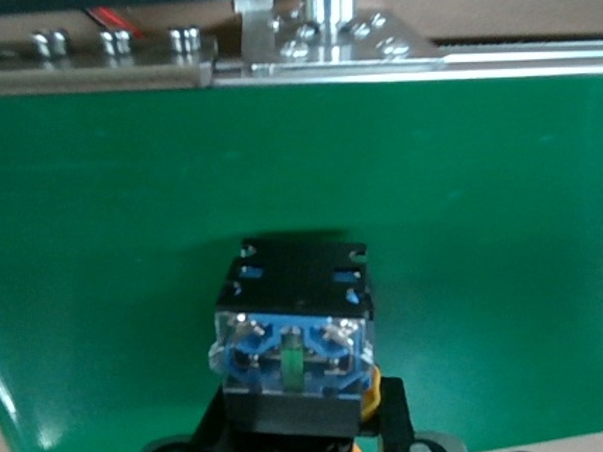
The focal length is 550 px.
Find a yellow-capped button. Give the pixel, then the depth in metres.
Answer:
(295, 351), 0.123 metres

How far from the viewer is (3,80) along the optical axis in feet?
0.391

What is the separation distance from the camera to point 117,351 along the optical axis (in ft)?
0.530

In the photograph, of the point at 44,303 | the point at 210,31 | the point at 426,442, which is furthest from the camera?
the point at 210,31

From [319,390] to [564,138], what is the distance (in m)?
0.090

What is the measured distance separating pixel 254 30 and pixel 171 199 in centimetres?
4.9

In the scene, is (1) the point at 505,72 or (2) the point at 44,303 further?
(2) the point at 44,303

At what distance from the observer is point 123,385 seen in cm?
16.9

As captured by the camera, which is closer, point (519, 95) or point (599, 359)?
point (519, 95)

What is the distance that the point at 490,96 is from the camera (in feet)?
0.426

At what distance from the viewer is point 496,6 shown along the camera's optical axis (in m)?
0.186

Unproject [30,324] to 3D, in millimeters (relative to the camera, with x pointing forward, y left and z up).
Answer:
(154, 73, -26)

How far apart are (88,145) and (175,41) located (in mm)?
31

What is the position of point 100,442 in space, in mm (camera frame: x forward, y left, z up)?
(181, 63, -69)

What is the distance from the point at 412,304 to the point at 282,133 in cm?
6.7

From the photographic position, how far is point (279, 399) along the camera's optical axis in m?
0.127

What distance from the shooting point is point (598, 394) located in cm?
19.5

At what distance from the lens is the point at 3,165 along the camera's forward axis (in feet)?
0.420
